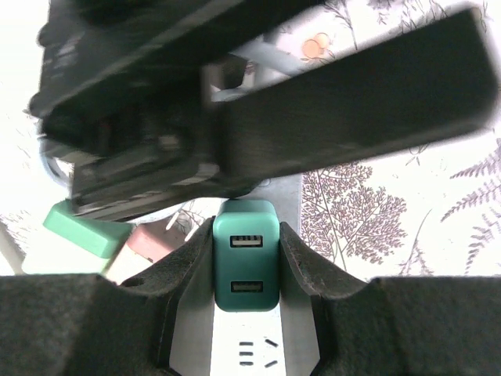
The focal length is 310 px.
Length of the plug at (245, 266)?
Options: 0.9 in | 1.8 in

1.8 in

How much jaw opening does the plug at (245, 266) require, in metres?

0.021 m.

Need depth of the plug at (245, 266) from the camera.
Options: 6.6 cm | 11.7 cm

11.7 cm

